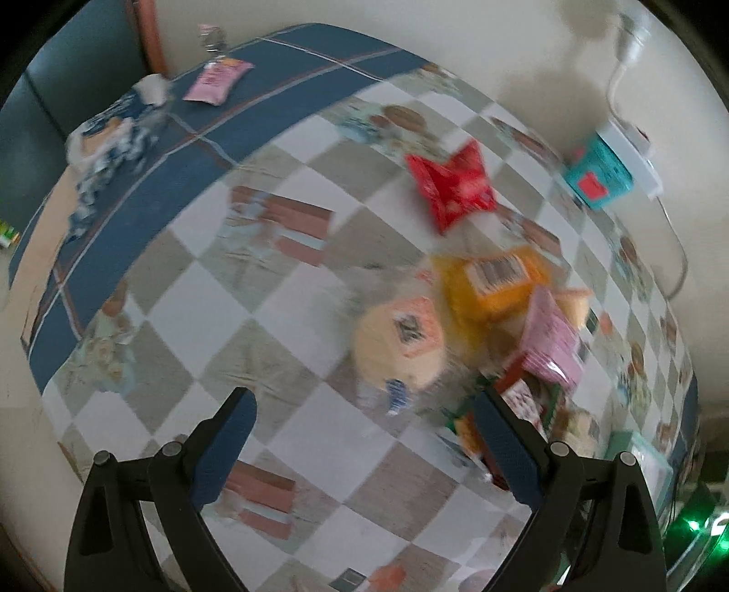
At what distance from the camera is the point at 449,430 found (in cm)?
16.3

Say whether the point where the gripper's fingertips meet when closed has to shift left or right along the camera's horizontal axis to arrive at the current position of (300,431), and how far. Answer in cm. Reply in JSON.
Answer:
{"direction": "left", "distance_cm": 4.1}

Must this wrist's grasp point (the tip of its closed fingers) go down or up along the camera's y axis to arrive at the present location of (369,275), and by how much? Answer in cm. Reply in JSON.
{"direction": "up", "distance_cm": 6.2}

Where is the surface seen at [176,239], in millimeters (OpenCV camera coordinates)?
(-150, -59, 183)

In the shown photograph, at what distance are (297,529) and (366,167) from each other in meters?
0.294

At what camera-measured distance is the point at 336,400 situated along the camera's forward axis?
0.177 metres

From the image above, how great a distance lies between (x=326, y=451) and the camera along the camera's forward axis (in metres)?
0.167

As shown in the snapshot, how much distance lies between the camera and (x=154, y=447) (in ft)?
0.470

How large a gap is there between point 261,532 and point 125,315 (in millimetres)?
192

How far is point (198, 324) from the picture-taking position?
0.173 metres

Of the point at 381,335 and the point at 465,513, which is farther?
the point at 465,513

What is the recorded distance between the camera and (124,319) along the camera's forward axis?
161 mm

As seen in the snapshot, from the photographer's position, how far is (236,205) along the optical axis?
198 millimetres

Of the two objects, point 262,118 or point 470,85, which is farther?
point 470,85

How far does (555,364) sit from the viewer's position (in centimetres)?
16.2

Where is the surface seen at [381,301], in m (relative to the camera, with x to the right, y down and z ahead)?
(0.013, -0.008, 0.197)

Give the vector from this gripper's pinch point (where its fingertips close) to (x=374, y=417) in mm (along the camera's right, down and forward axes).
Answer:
(8, 35, 47)

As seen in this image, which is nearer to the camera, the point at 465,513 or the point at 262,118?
the point at 465,513

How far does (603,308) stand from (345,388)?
11.97 inches

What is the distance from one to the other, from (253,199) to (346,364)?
0.149m

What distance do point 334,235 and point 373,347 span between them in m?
0.098

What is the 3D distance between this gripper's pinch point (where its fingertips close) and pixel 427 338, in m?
0.045

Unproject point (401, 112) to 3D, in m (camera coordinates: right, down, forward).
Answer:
(0.043, -0.224, 0.253)

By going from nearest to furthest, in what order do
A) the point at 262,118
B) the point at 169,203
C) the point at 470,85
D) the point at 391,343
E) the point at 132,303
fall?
the point at 391,343 → the point at 132,303 → the point at 169,203 → the point at 262,118 → the point at 470,85

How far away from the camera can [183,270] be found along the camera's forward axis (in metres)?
0.179

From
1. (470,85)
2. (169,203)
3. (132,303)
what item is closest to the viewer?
(132,303)

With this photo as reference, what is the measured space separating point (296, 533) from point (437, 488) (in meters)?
0.107
